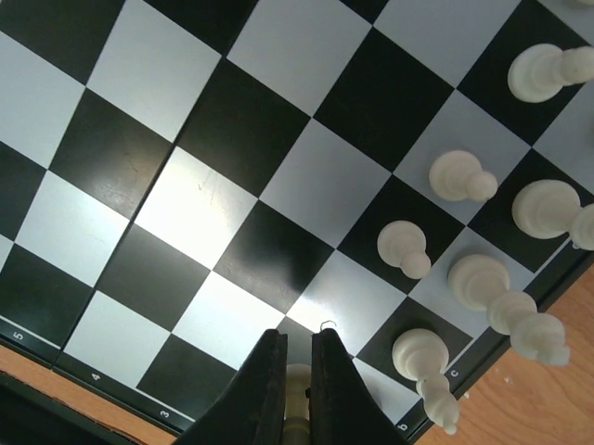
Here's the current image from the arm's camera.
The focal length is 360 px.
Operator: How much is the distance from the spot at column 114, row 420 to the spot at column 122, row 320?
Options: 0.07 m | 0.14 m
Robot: 0.07 m
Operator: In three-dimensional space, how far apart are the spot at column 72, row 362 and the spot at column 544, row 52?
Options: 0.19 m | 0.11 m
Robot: 0.19 m
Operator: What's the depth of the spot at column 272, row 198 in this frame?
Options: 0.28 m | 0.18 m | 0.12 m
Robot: 0.12 m
